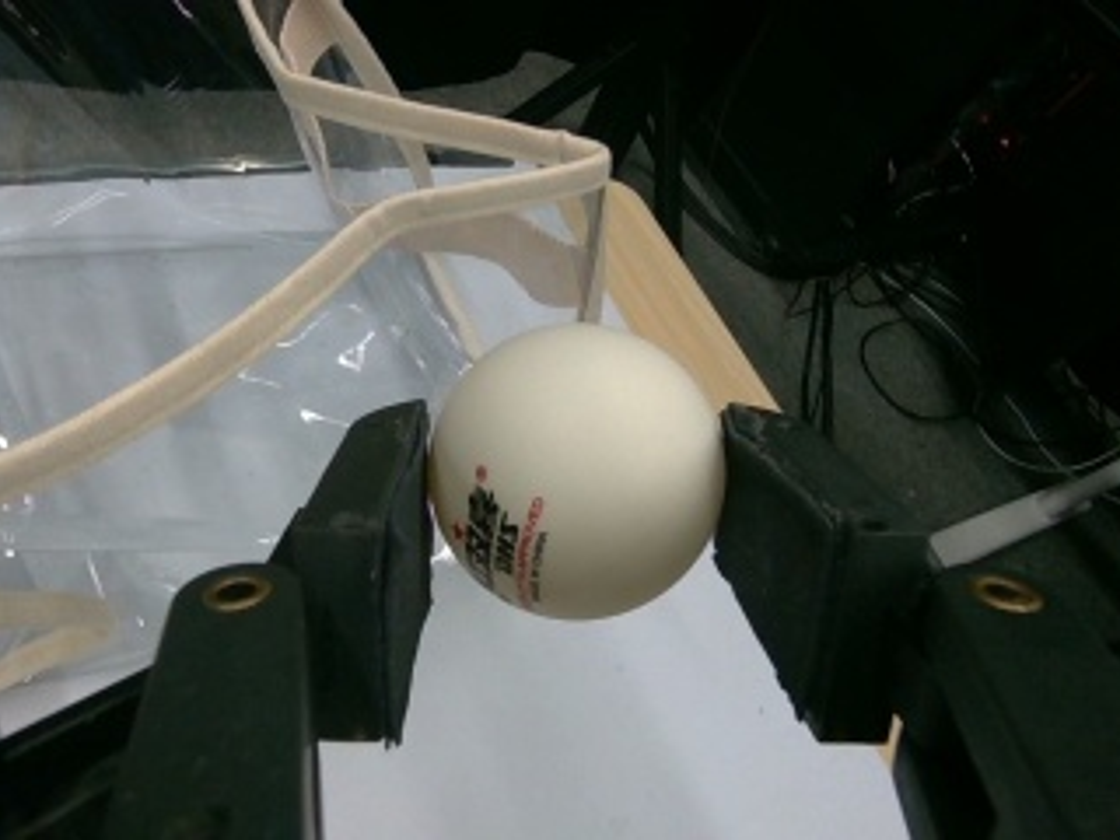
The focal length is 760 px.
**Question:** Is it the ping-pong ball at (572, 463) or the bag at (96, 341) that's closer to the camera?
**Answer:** The closer one is the ping-pong ball.

